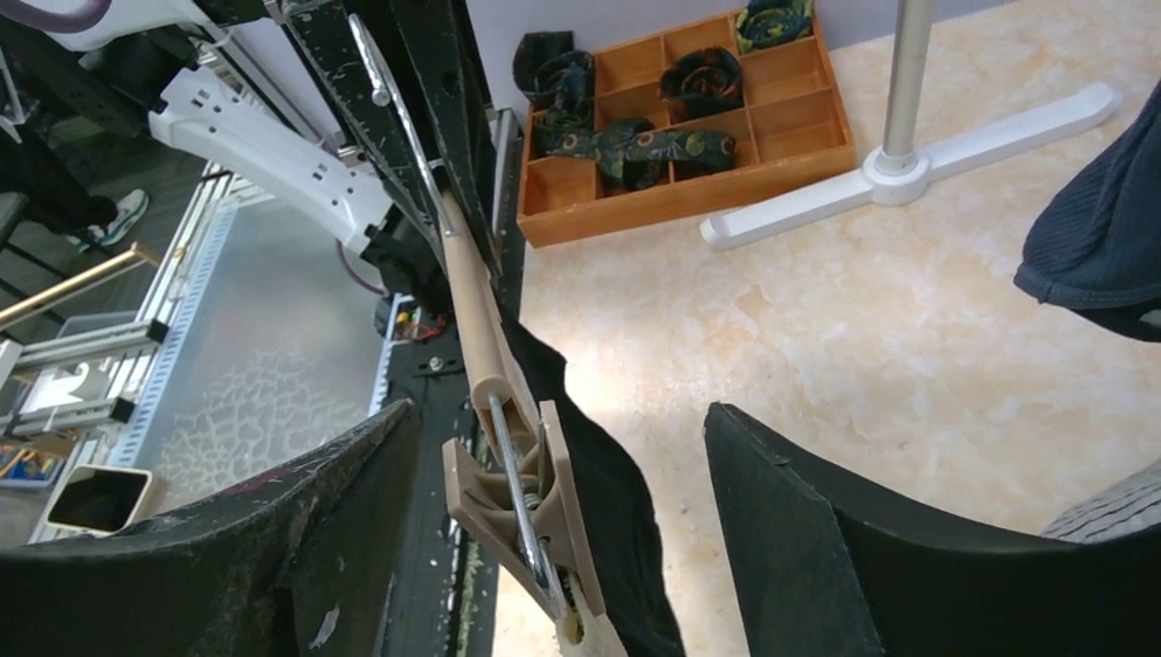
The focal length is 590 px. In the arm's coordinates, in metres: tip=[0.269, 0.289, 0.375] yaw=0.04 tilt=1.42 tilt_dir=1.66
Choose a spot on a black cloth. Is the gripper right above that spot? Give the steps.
Black cloth: at (1090, 270)
Spot straight below the gripper: (565, 414)
Offset right in the image ~ 0.146 m
Offset up in the image ~ 0.043 m
Image right, in the arm's axes = (cos(yaw), sin(yaw)) = (cos(0.04), sin(0.04)) = (0.999, 0.040)
Image up, in the arm's axes = (-sin(yaw), cos(yaw)) = (-0.040, 0.999)
Move = offset right * image right + offset up * image up = 0.146 * (0.999, 0.040) + 0.043 * (-0.040, 0.999) = (0.144, 0.049) m
Goal = tip + move = (0.269, 0.289) + (0.144, 0.049) = (0.413, 0.338) m
Distance to move = sqrt(0.144**2 + 0.049**2) = 0.152 m
Lined up (within 0.02 m)? 0.152 >= 0.02, so no
